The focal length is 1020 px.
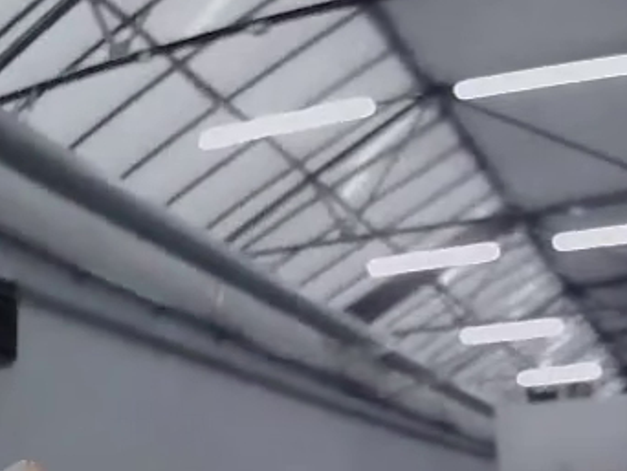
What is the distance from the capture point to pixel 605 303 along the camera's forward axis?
31.821 ft

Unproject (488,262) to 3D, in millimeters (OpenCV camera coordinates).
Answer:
(1775, 276, 10200)

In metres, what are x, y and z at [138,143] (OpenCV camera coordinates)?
(-1.528, -0.806, 8.557)

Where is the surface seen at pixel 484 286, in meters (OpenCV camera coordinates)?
(1.767, 0.527, 10.363)

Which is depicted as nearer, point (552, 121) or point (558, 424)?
point (558, 424)

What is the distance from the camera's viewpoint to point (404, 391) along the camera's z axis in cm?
1010.0

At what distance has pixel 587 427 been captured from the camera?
715.0 centimetres

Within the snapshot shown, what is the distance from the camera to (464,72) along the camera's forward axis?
8.23 metres

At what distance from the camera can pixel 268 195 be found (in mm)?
9546

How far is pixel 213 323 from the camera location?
842.1 centimetres

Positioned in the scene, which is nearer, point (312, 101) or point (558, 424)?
point (558, 424)

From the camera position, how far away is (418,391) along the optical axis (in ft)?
33.44

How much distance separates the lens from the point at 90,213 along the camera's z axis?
282.06 inches

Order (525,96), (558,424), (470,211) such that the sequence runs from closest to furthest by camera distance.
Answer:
(558,424), (525,96), (470,211)

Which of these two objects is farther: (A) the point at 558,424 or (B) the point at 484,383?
(B) the point at 484,383

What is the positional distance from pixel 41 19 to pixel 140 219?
1750mm

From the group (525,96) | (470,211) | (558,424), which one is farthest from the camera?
(470,211)

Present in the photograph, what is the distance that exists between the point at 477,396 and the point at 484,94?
11.253ft

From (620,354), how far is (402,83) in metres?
3.47

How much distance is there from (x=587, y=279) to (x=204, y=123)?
416.7 cm

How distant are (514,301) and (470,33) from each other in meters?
3.57

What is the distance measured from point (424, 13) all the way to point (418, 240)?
10.491 ft

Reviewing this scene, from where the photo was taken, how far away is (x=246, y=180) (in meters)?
9.33
